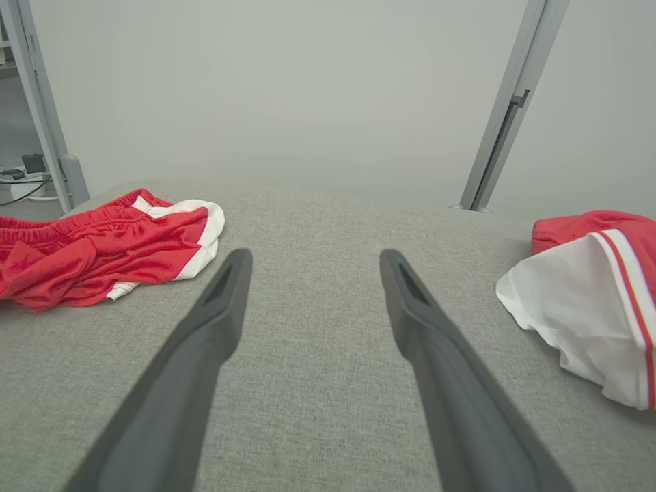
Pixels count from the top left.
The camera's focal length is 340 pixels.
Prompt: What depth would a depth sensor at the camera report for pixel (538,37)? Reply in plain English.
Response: In this image, the depth of pixel (538,37) is roughly 582 millimetres.

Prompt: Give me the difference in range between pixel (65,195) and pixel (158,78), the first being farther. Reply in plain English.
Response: The extra depth of pixel (65,195) over pixel (158,78) is 276 millimetres.

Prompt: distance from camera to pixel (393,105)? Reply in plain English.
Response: The depth of pixel (393,105) is 674 millimetres.

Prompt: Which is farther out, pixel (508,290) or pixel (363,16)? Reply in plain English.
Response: In terms of distance to the camera, between pixel (508,290) and pixel (363,16) the larger belongs to pixel (363,16).

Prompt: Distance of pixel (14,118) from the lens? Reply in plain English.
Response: The image puts pixel (14,118) at a depth of 1662 millimetres.

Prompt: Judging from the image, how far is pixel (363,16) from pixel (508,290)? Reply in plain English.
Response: Pixel (363,16) and pixel (508,290) are 556 millimetres apart.

